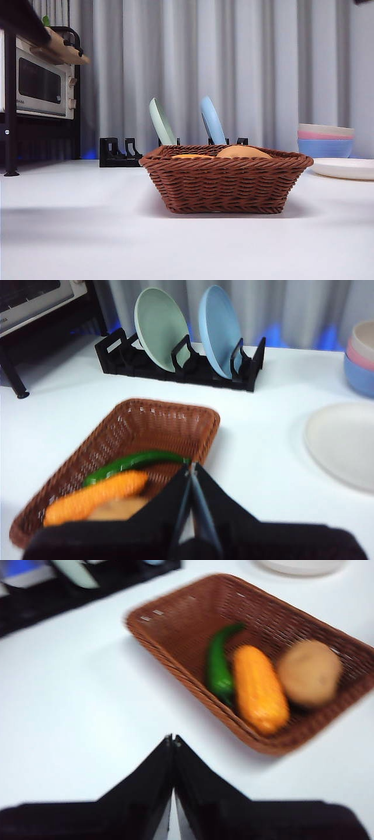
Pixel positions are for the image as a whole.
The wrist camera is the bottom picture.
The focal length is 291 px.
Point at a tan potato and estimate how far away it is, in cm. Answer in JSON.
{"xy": [309, 673], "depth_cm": 29.2}
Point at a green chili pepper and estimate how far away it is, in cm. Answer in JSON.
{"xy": [218, 663], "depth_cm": 36.0}
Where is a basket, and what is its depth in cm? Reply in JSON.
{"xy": [174, 628], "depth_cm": 45.2}
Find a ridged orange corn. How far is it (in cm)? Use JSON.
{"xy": [258, 688], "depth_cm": 30.6}
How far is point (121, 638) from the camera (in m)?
0.487
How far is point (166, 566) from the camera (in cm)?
60.0
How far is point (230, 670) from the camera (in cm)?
37.5
